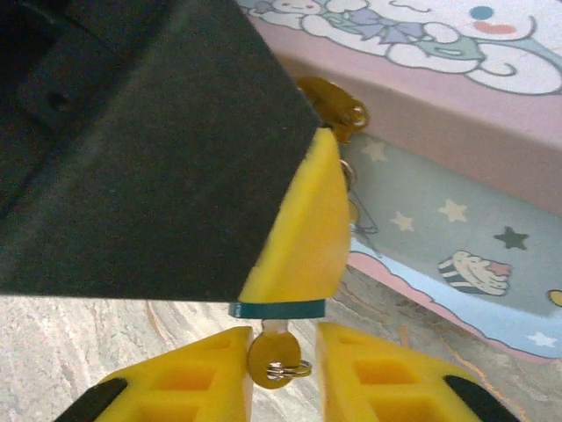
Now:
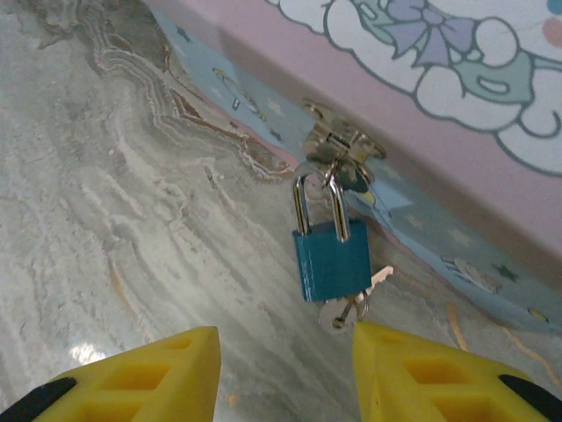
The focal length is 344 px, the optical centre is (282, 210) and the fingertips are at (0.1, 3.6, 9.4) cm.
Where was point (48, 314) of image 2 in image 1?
[104, 343]
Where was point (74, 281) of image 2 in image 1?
[122, 318]
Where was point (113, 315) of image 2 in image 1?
[149, 342]
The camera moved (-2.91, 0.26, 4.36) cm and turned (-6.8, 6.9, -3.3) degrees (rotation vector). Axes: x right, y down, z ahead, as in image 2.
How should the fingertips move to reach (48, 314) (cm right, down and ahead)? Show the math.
Same point in image 1: (104, 343)
Lens distortion: small
Without the rotation = (104, 343) rotated by (6.8, -6.9, 3.3) degrees = (49, 294)
Shift in y = 294 − 314 = -20 px
Pixels from centre = 294 − 210 = 84 px
Depth = (focal length × move down − pixels from centre × move ahead) / shift = (344 × 0.26 − 84 × 4.36) / (-20) = (89.44 − 366.24) / (-20) = -276.8 / (-20) = 13.8 cm
Right of the camera = (x − centre x) × depth / focal length = (48 − 282) × 13.8 / 344 = -9.4 cm
Down from the camera = (y − centre y) × depth / focal length = (314 − 210) × 13.8 / 344 = 4.2 cm
From the fingertips = (right, down, depth) − fingertips = (-9.4, 4.2, 13.8) − (0.1, 3.6, 9.4) = (-9.5, 0.6, 4.4) cm
Between the fingers? no
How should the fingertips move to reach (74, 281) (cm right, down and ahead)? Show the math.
Same point in image 1: (122, 318)
Lens distortion: small
Without the rotation = (122, 318) rotated by (6.8, -6.9, 3.3) degrees = (69, 269)
Shift in y = 269 − 281 = -12 px
Pixels from centre = 269 − 210 = 59 px
Depth = (focal length × move down − pixels from centre × move ahead) / shift = (344 × 0.26 − 59 × 4.36) / (-12) = (89.44 − 257.24) / (-12) = -167.8 / (-12) = 14.0 cm
Right of the camera = (x − centre x) × depth / focal length = (74 − 282) × 14.0 / 344 = -8.5 cm
Down from the camera = (y − centre y) × depth / focal length = (281 − 210) × 14.0 / 344 = 2.9 cm
From the fingertips = (right, down, depth) − fingertips = (-8.5, 2.9, 14.0) − (0.1, 3.6, 9.4) = (-8.6, -0.7, 4.6) cm
Between the fingers? no
